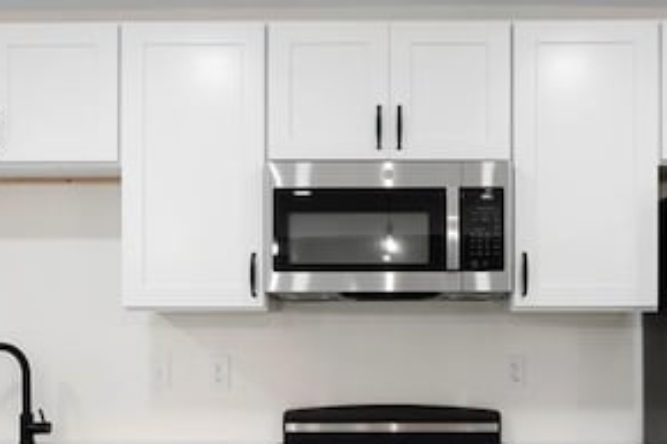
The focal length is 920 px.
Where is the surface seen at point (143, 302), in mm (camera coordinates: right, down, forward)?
(-565, 245, 2775)

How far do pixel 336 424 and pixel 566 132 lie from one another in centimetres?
112

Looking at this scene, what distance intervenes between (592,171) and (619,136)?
0.13 metres

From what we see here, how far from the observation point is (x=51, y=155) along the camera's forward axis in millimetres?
2847

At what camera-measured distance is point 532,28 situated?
2751mm

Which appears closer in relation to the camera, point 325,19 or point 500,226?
point 500,226

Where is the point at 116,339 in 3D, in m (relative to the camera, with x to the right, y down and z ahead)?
(-0.74, 0.40, 3.15)

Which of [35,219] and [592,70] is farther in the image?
[35,219]

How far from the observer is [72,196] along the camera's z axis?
3.21m

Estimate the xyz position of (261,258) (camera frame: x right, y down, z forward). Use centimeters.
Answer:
(-21, 11, 274)

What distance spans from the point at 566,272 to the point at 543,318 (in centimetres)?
40

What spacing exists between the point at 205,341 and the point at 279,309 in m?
0.28

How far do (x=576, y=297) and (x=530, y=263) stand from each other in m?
0.17

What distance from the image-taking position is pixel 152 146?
2.81m

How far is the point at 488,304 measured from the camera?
305 centimetres

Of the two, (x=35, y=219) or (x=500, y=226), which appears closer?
(x=500, y=226)

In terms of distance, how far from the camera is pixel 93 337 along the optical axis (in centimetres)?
316

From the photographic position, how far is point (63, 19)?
3.24m

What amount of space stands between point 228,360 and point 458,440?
0.85 meters

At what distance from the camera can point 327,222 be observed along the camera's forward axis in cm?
271

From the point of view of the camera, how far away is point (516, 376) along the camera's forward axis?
3020 mm
